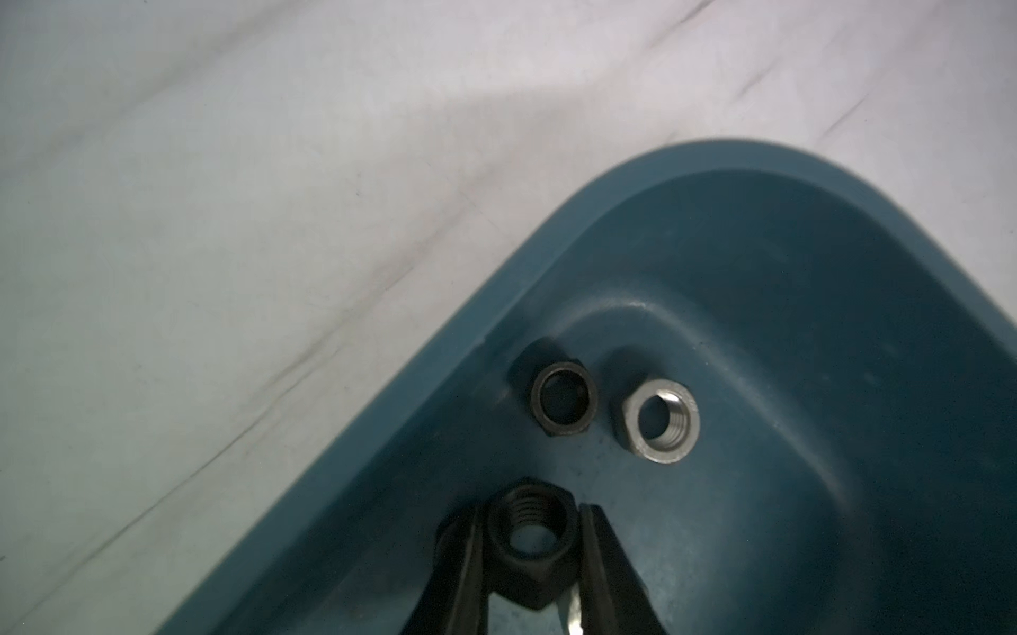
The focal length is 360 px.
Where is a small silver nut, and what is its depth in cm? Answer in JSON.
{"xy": [665, 448], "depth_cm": 10.8}
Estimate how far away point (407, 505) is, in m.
0.105
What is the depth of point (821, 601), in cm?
11.9
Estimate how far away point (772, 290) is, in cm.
9.1
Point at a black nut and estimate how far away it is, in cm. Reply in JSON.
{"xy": [527, 578], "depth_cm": 7.6}
